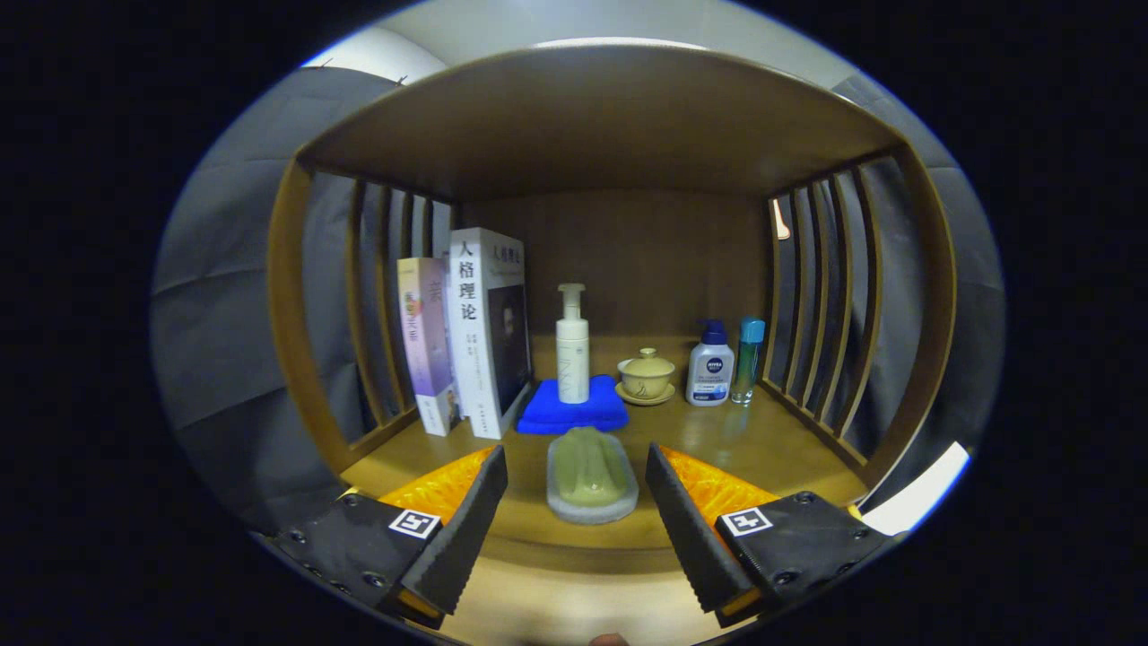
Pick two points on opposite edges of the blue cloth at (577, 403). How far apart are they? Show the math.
Physical span ~ 12.0 cm
Endpoints: (526, 407), (622, 401)
Apparent span = sqrt((622 - 526)**2 + (407 - 401)**2) = 96 px
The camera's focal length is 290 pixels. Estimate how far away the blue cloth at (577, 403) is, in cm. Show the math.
Depth = focal length * physical span / apparent span = 290 * 12.0 / 96 = 36.2 cm
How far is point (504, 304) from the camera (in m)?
0.345
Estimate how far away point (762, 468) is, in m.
0.230
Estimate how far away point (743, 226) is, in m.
0.397
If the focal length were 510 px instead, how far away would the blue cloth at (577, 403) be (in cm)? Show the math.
Depth = focal length * physical span / apparent span = 510 * 12.0 / 96 = 63.8 cm
